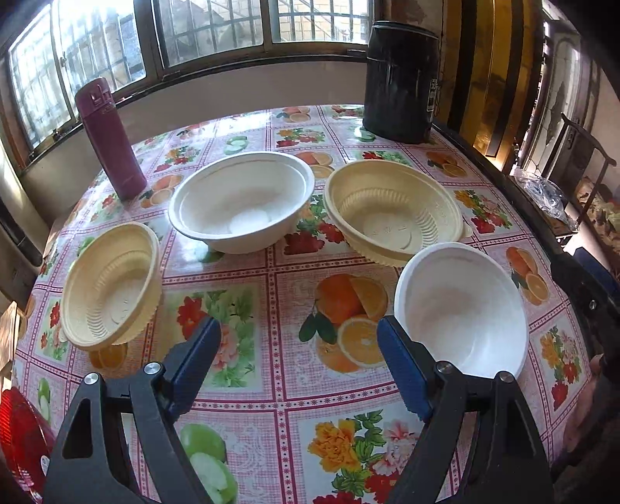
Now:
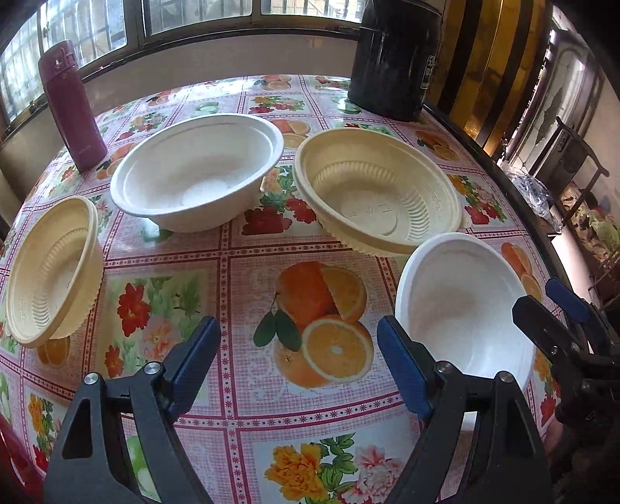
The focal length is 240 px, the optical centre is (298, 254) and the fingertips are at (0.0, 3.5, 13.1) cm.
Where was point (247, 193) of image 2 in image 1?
[288, 221]
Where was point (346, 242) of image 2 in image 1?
[370, 256]
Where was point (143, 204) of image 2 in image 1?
[198, 230]
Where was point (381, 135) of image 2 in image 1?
[394, 163]
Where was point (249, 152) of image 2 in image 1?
[285, 186]
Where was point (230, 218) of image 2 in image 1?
[274, 241]
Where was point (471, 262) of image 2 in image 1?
[466, 266]
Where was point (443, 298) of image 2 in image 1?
[442, 299]
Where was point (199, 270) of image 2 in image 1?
[250, 284]
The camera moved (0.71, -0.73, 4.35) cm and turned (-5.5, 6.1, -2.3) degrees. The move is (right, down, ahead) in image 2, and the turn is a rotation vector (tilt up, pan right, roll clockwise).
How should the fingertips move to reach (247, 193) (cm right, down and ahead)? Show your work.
Match in image 1: (288, 221)
Lens distortion: too large to triangulate
Depth ~ 15.8 cm
Right of the camera ~ -3.4 cm
Down from the camera ~ -4.2 cm
Offset = (right, down, depth) - fingertips = (-3.4, -4.2, 15.8) - (0.0, 3.5, 13.1) = (-3.4, -7.7, 2.7) cm
Between the fingers? no
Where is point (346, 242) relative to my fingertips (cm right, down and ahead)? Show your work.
Match in image 1: (370, 256)
Lens distortion: small
With the camera's turn undone = (370, 256) rotated by (5.5, -6.1, 2.3) degrees = (343, 235)
Parallax in y = 235 - 242 = -7 px, too small to triangulate
Depth ~ 17.1 cm
Right of the camera = (x - centre x) * depth / focal length = (346 - 298) * 17.1 / 240 = 3.4 cm
Down from the camera = (y - centre y) * depth / focal length = (242 - 254) * 17.1 / 240 = -0.9 cm
Offset = (right, down, depth) - fingertips = (3.4, -0.9, 17.1) - (0.0, 3.5, 13.1) = (3.4, -4.4, 4.0) cm
Between the fingers? no
